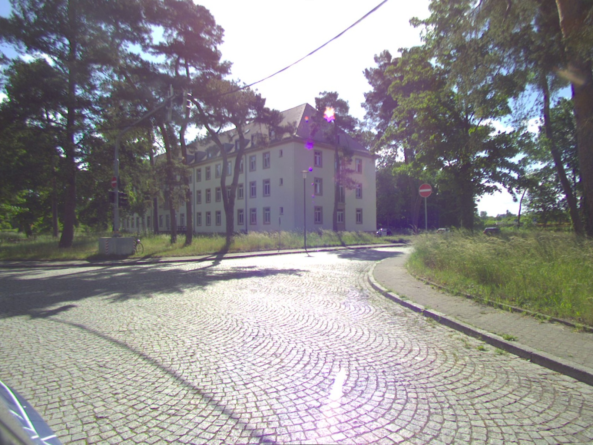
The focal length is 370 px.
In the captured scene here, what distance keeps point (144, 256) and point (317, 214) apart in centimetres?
2885

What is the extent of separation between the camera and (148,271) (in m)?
14.1

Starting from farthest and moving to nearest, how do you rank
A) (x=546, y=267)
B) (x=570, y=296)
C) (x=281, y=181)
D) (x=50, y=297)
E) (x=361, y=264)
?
(x=281, y=181), (x=361, y=264), (x=50, y=297), (x=546, y=267), (x=570, y=296)

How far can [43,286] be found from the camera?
1055 cm

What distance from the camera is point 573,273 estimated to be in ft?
21.3

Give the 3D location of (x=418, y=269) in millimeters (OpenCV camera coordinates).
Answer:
(3806, 1417, 11373)

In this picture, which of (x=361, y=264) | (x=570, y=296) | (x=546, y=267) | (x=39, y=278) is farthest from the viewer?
(x=361, y=264)

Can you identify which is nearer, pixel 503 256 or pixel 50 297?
pixel 503 256

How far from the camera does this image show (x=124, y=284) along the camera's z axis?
422 inches

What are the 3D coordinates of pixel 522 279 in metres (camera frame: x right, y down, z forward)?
(4.45, 1.09, 7.11)

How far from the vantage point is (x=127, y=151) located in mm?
23336

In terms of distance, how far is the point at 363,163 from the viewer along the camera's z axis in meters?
53.4

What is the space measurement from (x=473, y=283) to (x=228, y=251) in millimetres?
16848

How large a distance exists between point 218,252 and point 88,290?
12.7m

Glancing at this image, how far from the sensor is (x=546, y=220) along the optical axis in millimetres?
74640

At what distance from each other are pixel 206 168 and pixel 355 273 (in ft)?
161

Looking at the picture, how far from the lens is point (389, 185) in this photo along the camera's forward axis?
78.5 meters

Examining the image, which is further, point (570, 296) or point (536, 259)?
point (536, 259)

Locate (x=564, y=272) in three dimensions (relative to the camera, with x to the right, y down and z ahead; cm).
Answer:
(503, 90, 673)

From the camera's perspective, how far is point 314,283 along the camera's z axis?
10905 mm

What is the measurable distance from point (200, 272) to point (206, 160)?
49487 millimetres

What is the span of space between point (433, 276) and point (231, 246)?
15608 millimetres
